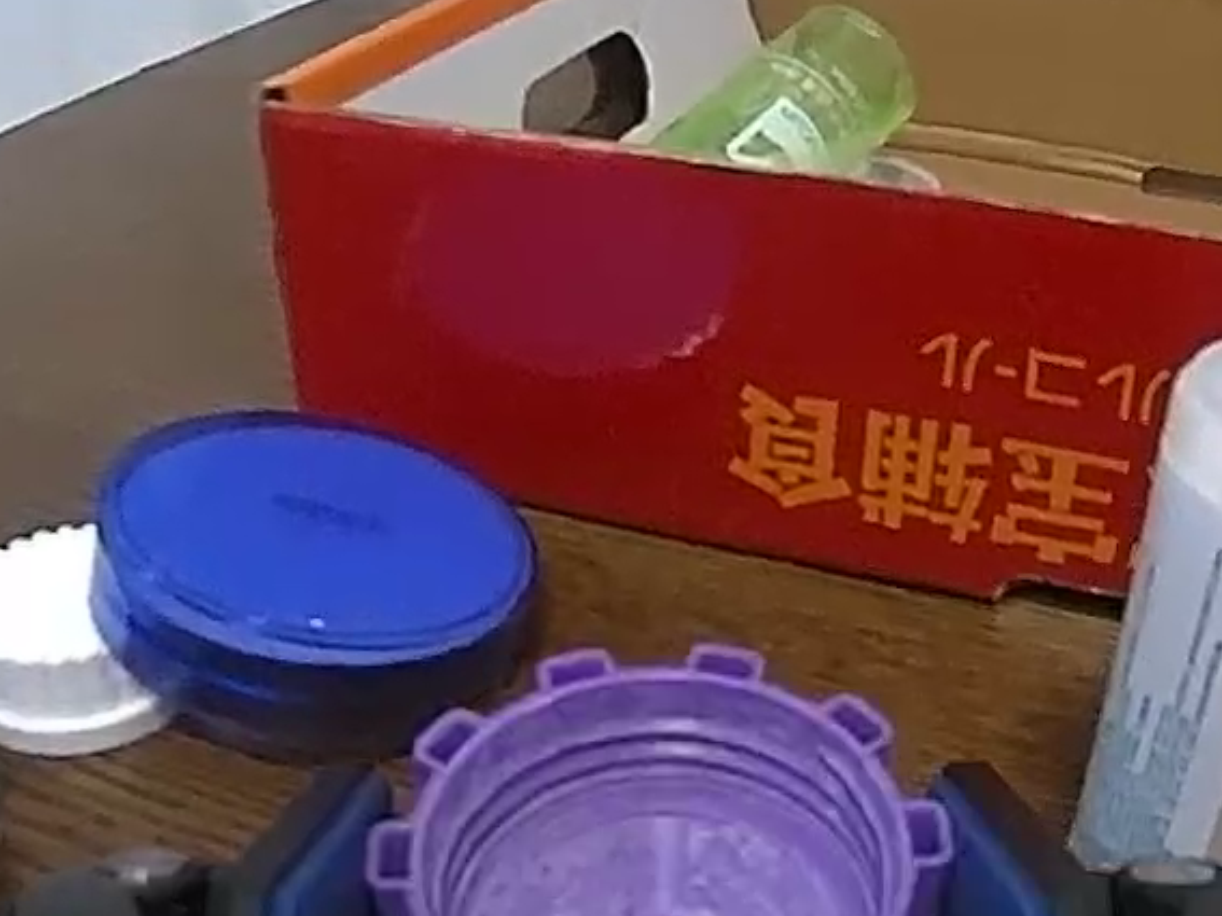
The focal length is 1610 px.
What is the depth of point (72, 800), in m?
0.211
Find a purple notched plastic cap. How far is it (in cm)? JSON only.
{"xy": [660, 891], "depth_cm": 13.8}
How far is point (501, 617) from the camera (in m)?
0.224
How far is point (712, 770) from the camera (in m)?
0.145
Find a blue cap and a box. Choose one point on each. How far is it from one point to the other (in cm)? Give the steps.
Blue cap: pixel (302, 578), depth ≈ 22.0 cm
Box: pixel (1164, 151), depth ≈ 43.2 cm
Difference in the image plane ≈ 21.5 cm
Depth difference = 43.2 - 22.0 = 21.2 cm
Distance = √(difference in the image plane² + depth difference²) = √(21.5² + 21.2²) = 30.2 cm
